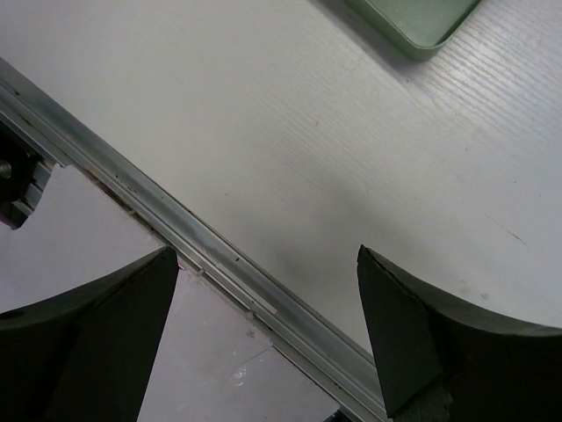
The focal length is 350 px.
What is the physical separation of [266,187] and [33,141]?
0.26 metres

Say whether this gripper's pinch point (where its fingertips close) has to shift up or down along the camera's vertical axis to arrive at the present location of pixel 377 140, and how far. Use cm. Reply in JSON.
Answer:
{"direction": "up", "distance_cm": 7.5}

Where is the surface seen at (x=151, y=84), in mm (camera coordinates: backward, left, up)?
(-303, 115, 117)

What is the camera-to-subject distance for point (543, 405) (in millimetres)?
49

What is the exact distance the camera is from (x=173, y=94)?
11.80 inches

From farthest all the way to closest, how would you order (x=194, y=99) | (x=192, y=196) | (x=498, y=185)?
(x=192, y=196)
(x=194, y=99)
(x=498, y=185)

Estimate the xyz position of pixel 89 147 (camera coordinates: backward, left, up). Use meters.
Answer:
(-0.360, 0.203, 0.073)

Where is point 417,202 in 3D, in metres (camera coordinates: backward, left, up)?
(-0.265, -0.105, 0.011)

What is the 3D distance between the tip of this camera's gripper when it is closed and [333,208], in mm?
147

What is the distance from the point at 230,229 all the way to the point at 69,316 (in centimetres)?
24.4

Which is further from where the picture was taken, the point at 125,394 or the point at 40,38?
the point at 40,38

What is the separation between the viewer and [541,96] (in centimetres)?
22.6

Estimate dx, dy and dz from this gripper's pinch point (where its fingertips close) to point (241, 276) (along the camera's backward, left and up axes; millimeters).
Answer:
(-199, 33, -44)

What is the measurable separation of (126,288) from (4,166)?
367 mm

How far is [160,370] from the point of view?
38.8 cm

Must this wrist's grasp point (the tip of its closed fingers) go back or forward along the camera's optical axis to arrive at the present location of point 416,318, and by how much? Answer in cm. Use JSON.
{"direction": "back", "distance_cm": 6.5}

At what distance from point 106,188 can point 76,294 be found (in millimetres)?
297

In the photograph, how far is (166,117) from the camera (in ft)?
1.01

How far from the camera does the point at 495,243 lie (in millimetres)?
257

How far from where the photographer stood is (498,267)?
261 millimetres

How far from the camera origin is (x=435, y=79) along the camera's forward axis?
24.1cm

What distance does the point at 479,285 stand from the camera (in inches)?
10.55

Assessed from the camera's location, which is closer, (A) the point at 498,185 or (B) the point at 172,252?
(B) the point at 172,252

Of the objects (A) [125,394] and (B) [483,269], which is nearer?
(A) [125,394]

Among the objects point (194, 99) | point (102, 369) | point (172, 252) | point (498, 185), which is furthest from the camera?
point (194, 99)

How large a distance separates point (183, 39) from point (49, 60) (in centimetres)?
14.8

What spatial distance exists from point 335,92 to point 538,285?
0.692ft
